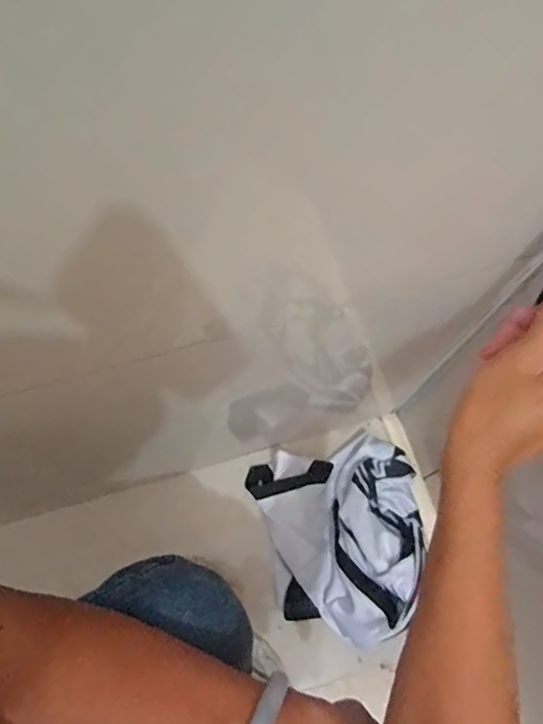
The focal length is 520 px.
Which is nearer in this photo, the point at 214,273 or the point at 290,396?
the point at 214,273

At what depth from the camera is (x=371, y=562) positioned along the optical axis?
608mm

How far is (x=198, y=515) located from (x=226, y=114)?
1.606 feet

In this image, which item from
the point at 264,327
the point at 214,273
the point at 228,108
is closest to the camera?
the point at 228,108

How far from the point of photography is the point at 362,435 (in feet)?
2.311

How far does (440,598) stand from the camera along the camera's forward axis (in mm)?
289

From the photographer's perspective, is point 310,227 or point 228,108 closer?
point 228,108

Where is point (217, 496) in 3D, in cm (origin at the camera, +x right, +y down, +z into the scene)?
(-7.3, 18.4, 70.1)

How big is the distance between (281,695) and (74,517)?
44.9 centimetres

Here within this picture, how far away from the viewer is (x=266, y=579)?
663mm

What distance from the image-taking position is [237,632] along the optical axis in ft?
1.168

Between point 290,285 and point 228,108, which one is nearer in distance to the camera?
point 228,108

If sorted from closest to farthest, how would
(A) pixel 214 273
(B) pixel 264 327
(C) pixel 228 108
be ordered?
(C) pixel 228 108 < (A) pixel 214 273 < (B) pixel 264 327

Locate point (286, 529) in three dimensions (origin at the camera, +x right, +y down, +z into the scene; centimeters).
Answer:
(1.9, 21.2, 64.5)

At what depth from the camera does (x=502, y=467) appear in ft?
1.005

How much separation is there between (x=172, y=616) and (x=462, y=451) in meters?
0.219

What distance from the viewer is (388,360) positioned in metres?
0.718

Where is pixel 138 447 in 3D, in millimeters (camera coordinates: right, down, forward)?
(-172, 110, 663)

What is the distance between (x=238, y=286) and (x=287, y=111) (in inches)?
8.32

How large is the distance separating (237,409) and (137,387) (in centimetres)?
13.9

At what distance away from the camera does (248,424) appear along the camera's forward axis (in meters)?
0.704

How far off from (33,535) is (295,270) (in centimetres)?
46.4

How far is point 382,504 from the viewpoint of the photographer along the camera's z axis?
646mm
